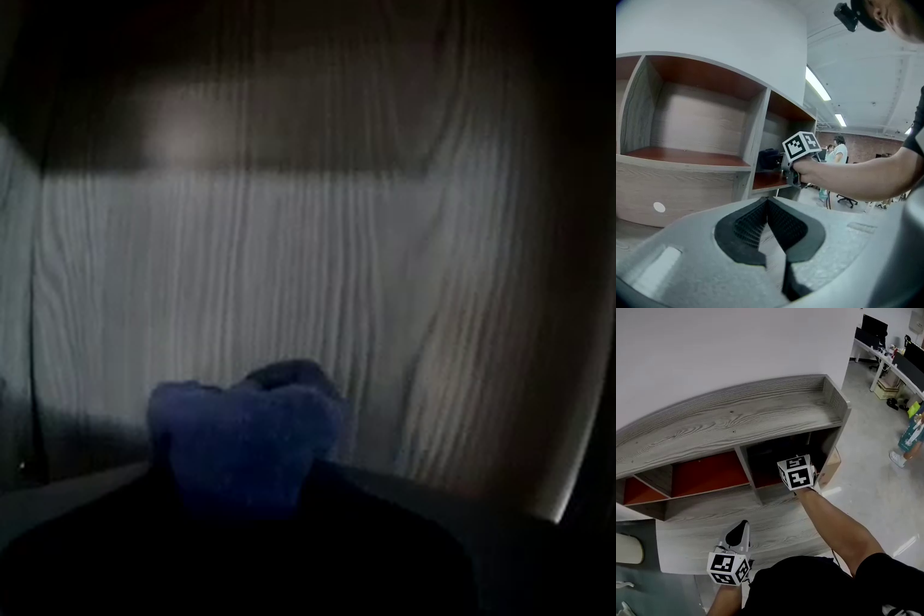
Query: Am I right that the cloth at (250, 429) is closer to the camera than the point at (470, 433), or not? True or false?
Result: true
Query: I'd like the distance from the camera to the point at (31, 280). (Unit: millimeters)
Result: 129
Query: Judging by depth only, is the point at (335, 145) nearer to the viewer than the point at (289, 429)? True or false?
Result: false
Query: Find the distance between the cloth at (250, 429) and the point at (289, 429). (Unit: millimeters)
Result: 9
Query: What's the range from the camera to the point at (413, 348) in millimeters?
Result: 112
